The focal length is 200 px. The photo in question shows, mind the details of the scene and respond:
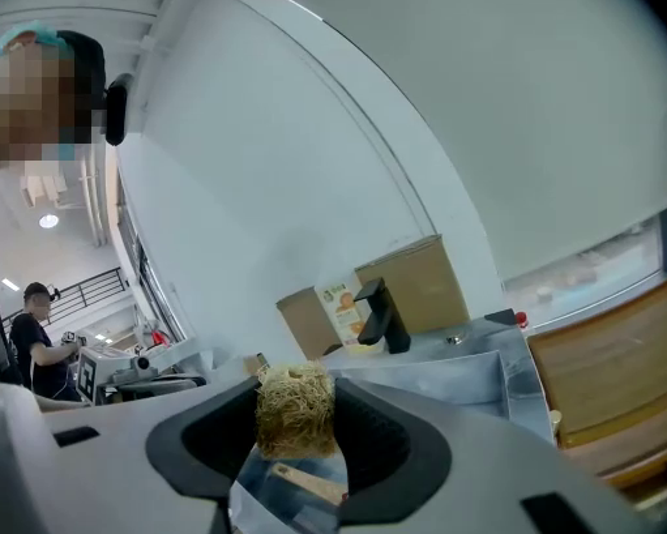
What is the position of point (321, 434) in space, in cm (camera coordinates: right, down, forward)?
(-0.3, 8.8, 8.3)

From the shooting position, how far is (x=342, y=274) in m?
0.454

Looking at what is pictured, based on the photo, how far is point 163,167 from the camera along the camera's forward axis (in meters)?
0.975

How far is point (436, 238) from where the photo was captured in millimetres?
422

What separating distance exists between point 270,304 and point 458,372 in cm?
70.9

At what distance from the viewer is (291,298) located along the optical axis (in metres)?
0.704

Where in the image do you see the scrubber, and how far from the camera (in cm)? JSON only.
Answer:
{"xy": [295, 411], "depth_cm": 8.1}

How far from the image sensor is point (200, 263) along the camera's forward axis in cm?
102.5

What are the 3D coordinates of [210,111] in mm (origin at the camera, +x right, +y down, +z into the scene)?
(-514, -716, 655)

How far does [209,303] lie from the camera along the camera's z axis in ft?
3.679

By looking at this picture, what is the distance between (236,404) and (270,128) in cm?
74.2

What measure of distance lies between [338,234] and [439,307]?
12.94 inches

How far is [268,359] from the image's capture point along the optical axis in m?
0.963

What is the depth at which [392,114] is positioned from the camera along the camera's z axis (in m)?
0.397

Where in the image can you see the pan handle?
[310,482]

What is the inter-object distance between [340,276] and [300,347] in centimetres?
46.5

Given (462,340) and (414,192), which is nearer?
(462,340)

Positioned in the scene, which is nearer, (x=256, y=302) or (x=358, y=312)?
(x=358, y=312)

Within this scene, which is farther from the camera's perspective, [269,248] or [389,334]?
[269,248]
